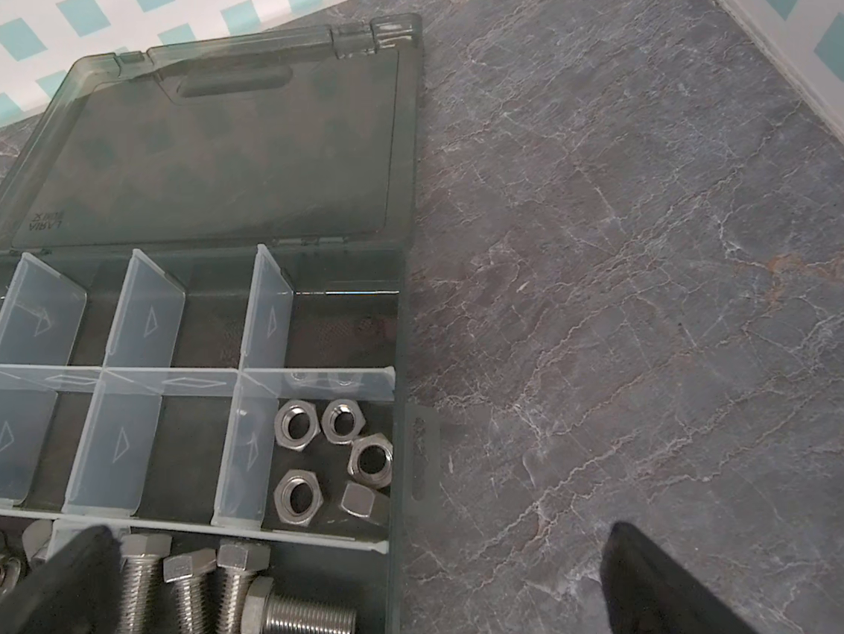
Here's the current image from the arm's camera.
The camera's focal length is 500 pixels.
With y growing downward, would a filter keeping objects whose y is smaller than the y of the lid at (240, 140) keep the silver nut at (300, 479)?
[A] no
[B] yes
[A] no
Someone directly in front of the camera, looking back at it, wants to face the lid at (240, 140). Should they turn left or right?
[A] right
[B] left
[A] right
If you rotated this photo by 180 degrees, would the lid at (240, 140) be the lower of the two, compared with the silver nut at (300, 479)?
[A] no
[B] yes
[B] yes
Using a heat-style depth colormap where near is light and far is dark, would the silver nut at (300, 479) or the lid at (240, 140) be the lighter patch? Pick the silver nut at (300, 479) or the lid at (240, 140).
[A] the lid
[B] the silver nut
[B] the silver nut
